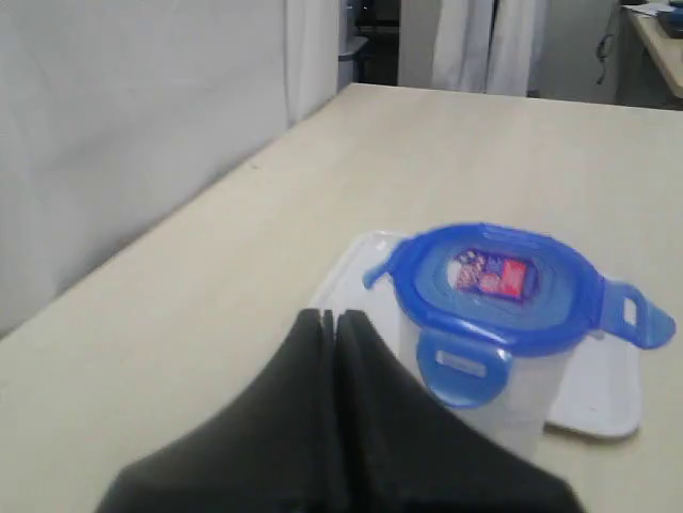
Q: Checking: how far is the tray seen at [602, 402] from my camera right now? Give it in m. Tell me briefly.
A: 0.371 meters from the camera.
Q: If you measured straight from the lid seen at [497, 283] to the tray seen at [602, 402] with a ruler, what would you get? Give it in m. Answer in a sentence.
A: They're about 0.218 meters apart.
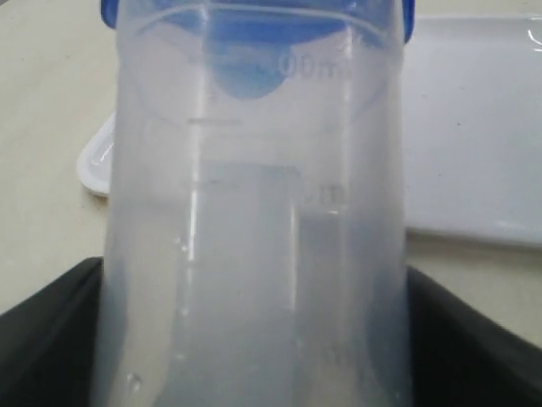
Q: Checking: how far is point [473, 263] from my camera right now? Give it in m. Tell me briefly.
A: 0.192 meters from the camera.
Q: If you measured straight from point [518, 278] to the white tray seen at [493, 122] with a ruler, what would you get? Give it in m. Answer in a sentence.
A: They're about 0.098 meters apart.
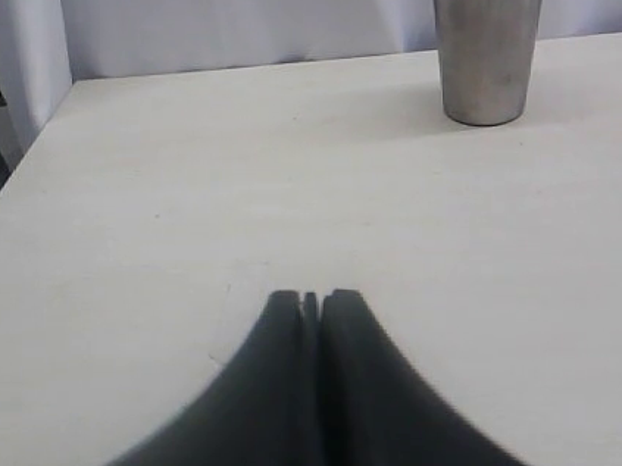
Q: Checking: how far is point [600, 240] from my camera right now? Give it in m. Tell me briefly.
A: 0.424 meters from the camera.
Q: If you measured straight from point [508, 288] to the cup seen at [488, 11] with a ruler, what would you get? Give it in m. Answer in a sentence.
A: They're about 0.197 meters apart.
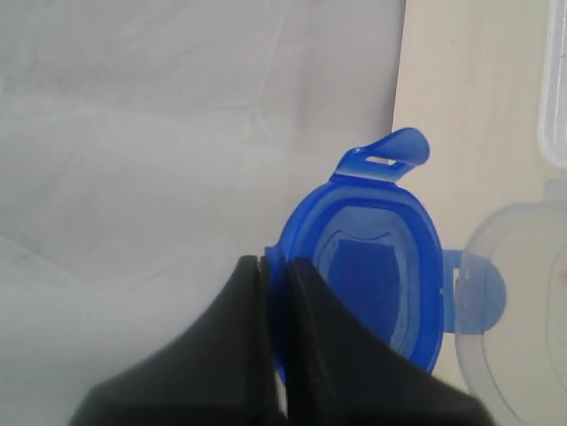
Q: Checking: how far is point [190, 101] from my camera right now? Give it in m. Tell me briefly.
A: 0.504 meters from the camera.
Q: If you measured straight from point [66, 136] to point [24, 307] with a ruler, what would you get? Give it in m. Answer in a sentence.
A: They're about 0.184 meters apart.
